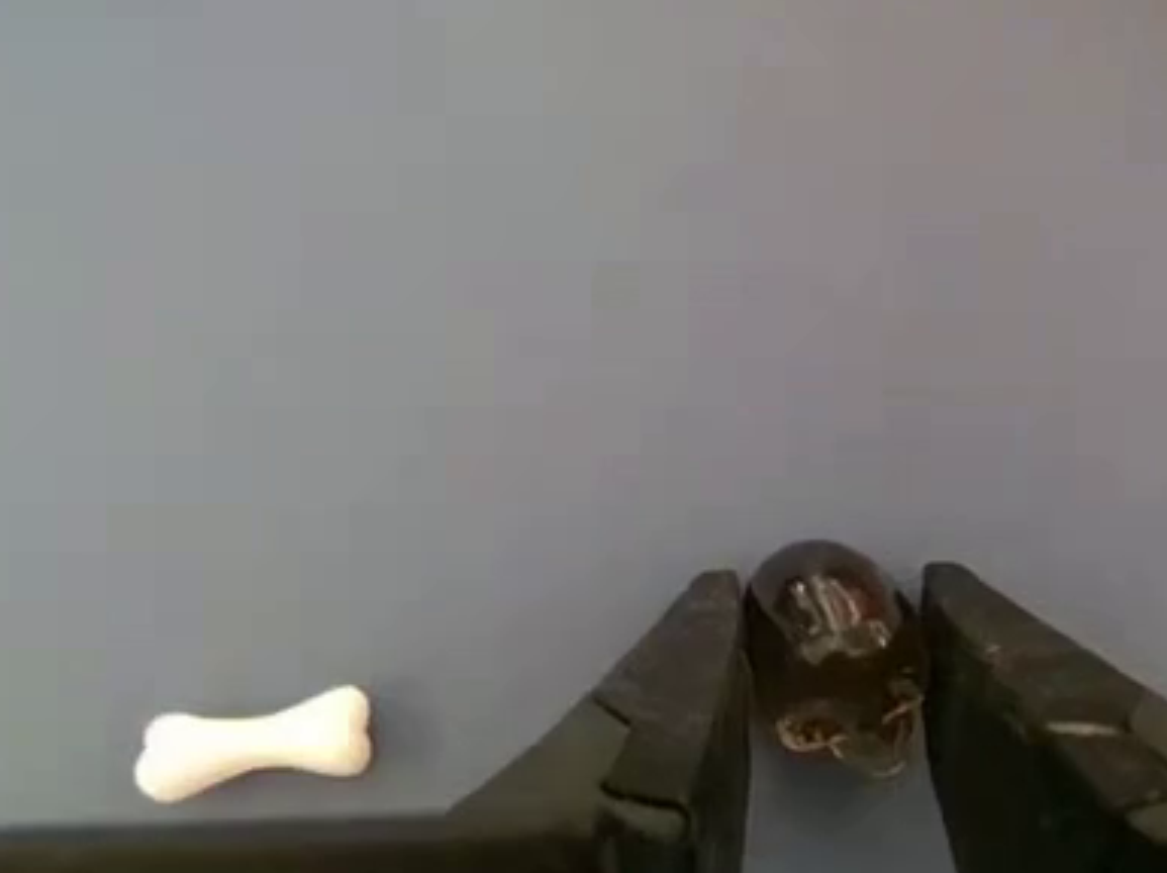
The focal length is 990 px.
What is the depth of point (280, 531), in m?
0.110
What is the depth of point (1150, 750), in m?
0.065
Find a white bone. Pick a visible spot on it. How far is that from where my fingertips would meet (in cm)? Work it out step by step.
Where the fingertips would meet: at (828, 623), depth ≈ 10.9 cm
White bone: at (316, 741), depth ≈ 10.2 cm
Forward = object depth − fingertip depth = 10.2 − 10.9 = -0.7 cm
Right of the fingertips ≈ -5.4 cm
Down from the fingertips ≈ 1.1 cm
Distance = √(forward² + right² + down²) = √((-0.7)² + (-5.4)² + 1.1²) = 5.6 cm
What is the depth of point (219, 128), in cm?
11.8
